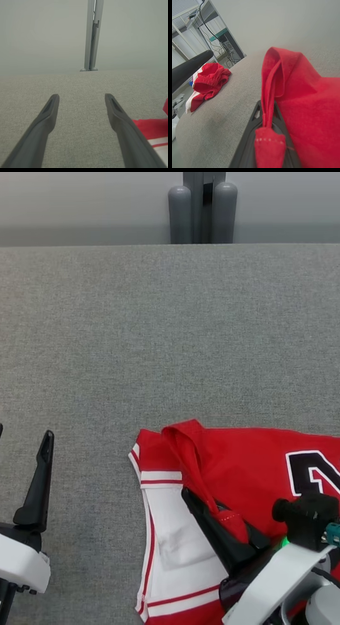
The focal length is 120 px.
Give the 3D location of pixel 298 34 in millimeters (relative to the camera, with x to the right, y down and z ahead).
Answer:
(247, -287, 674)

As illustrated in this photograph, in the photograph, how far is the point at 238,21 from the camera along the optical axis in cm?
94.0

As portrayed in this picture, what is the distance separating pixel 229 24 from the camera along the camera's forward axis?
3.392 ft

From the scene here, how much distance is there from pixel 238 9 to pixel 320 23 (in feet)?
1.907

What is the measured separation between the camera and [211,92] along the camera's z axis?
349 mm

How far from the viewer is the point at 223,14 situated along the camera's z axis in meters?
0.990

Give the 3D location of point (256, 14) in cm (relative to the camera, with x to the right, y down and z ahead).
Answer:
(0.4, -43.9, 76.8)

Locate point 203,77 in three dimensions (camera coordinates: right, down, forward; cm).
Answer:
(-14.2, -1.7, 32.9)

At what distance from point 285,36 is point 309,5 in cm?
22.4

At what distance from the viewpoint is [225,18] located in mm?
1014

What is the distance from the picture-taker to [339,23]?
0.495 m

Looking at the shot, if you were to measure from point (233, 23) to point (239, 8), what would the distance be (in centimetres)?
18.2

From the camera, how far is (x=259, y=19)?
0.792 meters

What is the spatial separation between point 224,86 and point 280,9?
556 millimetres

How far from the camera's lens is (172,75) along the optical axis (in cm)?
13.5

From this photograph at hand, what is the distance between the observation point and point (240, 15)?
88.5 centimetres

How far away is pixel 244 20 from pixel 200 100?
756mm

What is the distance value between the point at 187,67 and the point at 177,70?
11 millimetres
